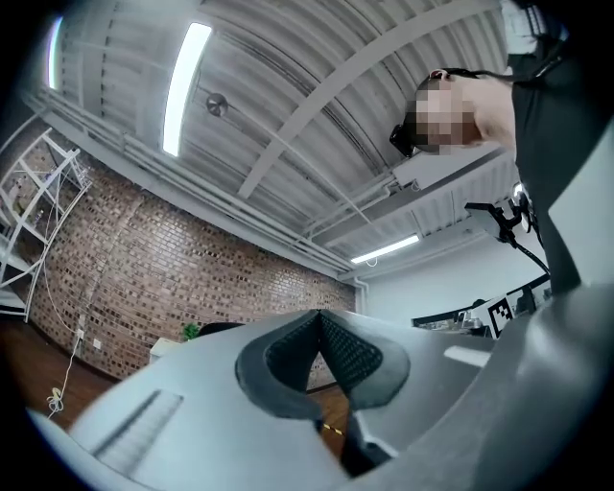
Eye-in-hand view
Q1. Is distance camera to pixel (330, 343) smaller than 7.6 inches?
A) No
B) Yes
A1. B)

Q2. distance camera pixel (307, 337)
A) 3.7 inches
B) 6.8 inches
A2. A)

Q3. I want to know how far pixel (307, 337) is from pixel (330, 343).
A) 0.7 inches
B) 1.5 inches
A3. A)

